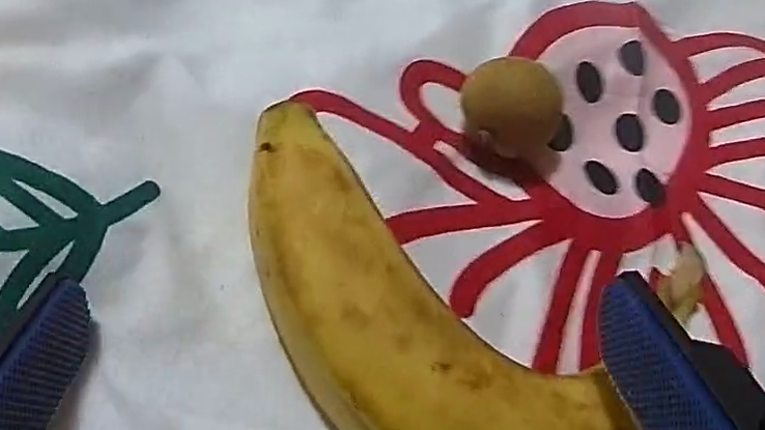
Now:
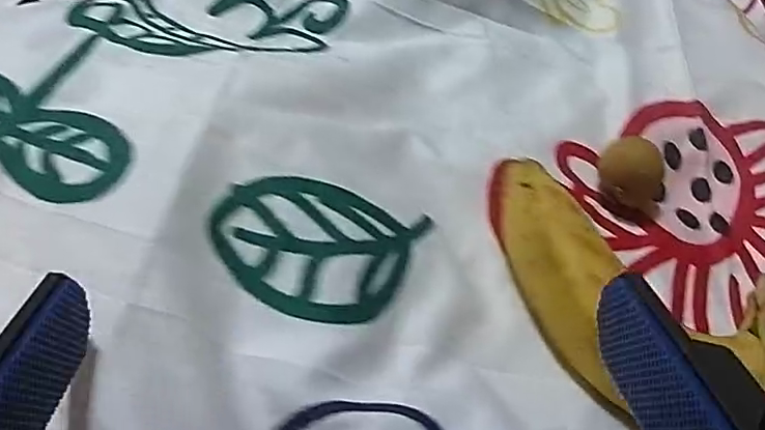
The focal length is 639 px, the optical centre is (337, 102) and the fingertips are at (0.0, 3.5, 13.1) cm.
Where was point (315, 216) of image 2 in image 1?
out of view
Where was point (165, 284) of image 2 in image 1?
out of view
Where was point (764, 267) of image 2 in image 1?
[709, 257]
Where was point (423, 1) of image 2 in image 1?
out of view
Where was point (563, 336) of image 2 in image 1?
[310, 375]
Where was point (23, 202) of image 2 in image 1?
out of view
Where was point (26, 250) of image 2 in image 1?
out of view
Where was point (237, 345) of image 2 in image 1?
out of view
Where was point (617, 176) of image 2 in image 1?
[484, 114]
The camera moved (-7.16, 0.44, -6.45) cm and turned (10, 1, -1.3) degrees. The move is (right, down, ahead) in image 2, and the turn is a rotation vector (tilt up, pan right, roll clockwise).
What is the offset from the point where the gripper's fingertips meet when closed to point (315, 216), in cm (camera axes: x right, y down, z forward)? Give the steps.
Same point in image 1: out of view, so can't triangulate
Depth ≈ 16.9 cm
Right of the camera = (x − centre x) × depth ÷ focal length = (315 − 337) × 16.9 ÷ 639 = -0.6 cm
Down from the camera = (y − centre y) × depth ÷ focal length = (216 − 102) × 16.9 ÷ 639 = 3.0 cm
From the fingertips = (right, down, depth) − fingertips = (-0.6, 3.0, 16.9) − (0.0, 3.5, 13.1) = (-0.6, -0.5, 3.8) cm
Is that point where the fingertips would close? no
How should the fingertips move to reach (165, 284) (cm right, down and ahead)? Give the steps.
Same point in image 1: out of view, so can't triangulate
Depth ≈ 13.8 cm
Right of the camera ≈ -3.9 cm
Down from the camera ≈ 4.2 cm
From the fingertips = (right, down, depth) − fingertips = (-3.9, 4.2, 13.8) − (0.0, 3.5, 13.1) = (-3.9, 0.7, 0.7) cm
Is that point where the fingertips would close? maybe
